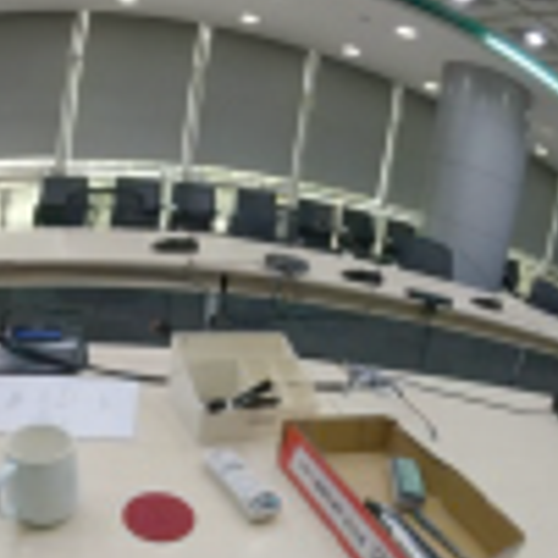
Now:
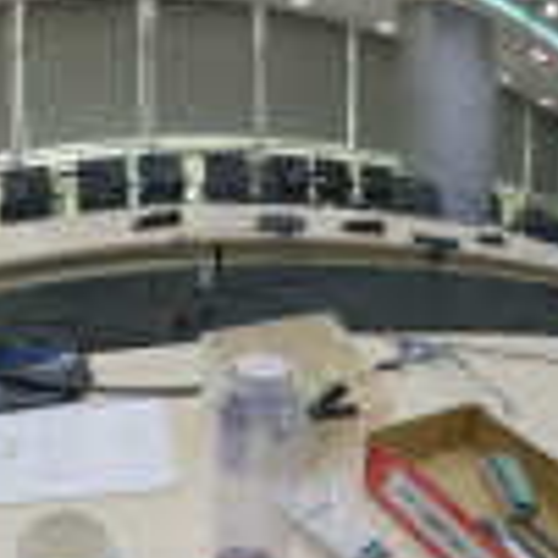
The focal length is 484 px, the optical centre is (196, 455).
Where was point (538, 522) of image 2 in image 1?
[424, 512]
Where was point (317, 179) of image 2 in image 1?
[342, 228]
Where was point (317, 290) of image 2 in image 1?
[308, 328]
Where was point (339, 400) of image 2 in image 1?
[265, 392]
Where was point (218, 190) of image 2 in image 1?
[244, 225]
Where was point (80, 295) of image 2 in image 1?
[96, 302]
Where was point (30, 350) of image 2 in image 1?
[43, 332]
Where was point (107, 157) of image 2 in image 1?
[145, 178]
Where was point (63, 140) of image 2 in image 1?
[106, 155]
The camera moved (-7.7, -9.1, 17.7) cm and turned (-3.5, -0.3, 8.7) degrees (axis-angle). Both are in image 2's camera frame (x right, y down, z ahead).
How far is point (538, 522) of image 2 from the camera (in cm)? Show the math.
Match in image 1: (424, 512)
Lens distortion: too large to triangulate
Depth by eye ≈ 50.1 cm
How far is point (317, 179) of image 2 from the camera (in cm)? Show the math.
Match in image 1: (342, 228)
Lens distortion: too large to triangulate
Depth by eye ≈ 491.7 cm
